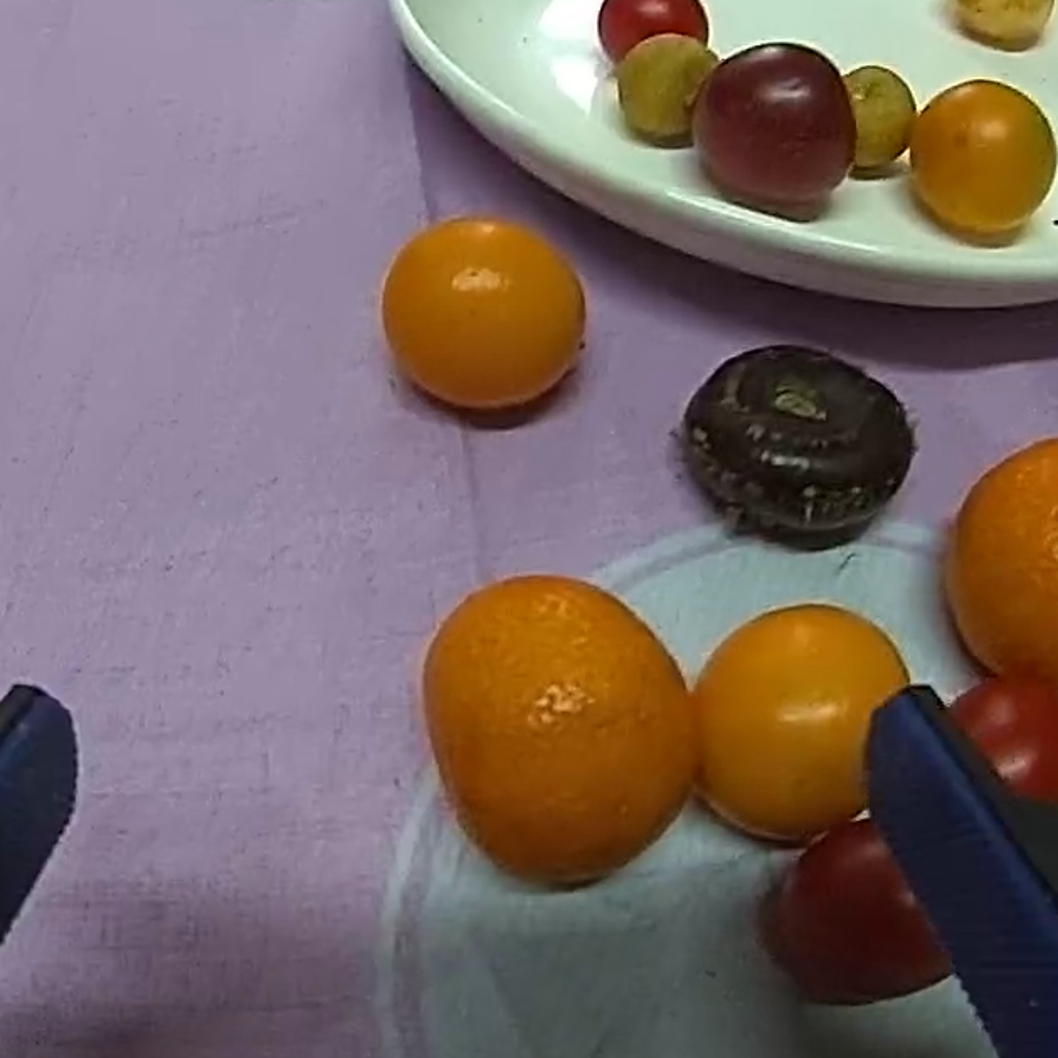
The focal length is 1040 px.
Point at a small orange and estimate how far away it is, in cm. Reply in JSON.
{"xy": [483, 310], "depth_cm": 18.7}
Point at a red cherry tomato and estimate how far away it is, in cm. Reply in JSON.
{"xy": [655, 17], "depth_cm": 26.2}
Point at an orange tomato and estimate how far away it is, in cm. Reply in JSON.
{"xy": [984, 153], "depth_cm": 21.7}
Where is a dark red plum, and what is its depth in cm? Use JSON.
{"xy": [769, 132], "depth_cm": 22.1}
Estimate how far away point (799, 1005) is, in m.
0.13
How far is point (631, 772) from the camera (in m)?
0.12
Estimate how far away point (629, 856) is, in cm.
13.3
